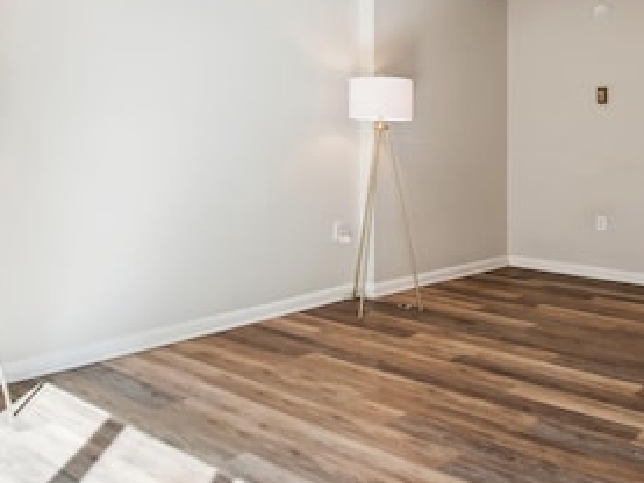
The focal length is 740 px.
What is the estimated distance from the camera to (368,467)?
2596 millimetres

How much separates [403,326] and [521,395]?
1250mm

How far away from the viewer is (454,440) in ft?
9.41

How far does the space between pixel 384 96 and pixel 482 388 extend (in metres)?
1.96

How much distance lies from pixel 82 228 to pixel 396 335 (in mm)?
1873

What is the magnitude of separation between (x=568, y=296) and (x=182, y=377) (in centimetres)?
324

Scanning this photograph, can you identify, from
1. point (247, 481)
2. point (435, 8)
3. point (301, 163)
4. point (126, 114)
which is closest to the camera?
point (247, 481)

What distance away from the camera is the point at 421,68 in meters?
5.62

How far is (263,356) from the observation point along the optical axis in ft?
12.6

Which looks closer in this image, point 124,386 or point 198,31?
point 124,386

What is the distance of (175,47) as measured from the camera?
3.88m

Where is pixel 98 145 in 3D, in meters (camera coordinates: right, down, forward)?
(-1.12, -0.48, 3.57)

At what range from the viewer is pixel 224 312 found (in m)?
4.37

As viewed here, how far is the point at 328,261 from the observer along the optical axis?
16.7ft

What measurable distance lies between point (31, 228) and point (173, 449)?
1.31 m

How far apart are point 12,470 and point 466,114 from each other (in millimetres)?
4672

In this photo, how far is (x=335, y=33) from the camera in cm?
494

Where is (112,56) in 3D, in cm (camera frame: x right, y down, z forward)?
(-106, -93, 358)

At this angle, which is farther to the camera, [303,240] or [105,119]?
[303,240]

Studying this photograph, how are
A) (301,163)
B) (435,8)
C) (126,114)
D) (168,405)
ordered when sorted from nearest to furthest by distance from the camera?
(168,405) < (126,114) < (301,163) < (435,8)

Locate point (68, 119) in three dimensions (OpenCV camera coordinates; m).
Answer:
(-1.22, -0.59, 3.42)

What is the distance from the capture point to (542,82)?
21.3 feet

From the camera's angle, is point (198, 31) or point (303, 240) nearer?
point (198, 31)
